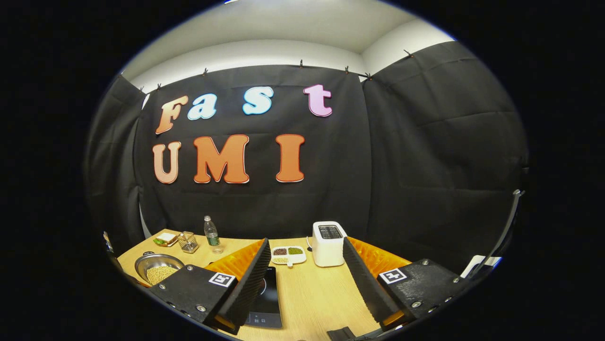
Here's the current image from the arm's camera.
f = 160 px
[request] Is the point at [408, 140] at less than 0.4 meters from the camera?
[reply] No
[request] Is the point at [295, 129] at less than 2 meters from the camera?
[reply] Yes
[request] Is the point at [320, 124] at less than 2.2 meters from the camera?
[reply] Yes
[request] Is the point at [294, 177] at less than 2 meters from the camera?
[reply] Yes
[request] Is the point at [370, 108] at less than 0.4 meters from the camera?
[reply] No
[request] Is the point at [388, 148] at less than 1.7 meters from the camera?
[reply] Yes
